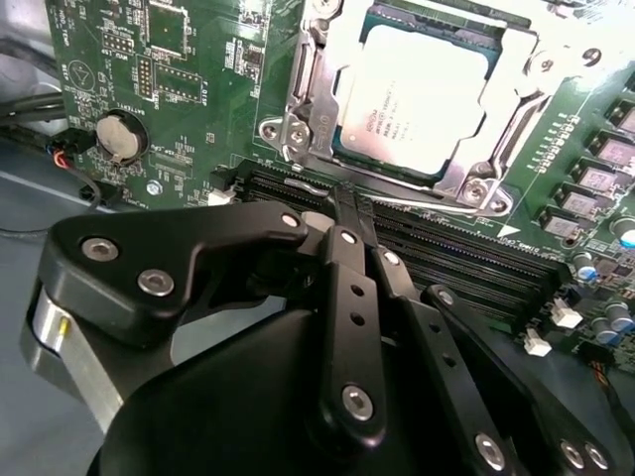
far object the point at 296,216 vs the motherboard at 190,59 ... the motherboard at 190,59
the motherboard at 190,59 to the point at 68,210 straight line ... 0.101 metres
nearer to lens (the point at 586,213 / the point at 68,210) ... the point at 586,213
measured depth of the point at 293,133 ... 0.150 metres
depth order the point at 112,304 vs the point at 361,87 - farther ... the point at 361,87
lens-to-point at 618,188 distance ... 0.137 metres
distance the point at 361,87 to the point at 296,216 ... 0.051 metres
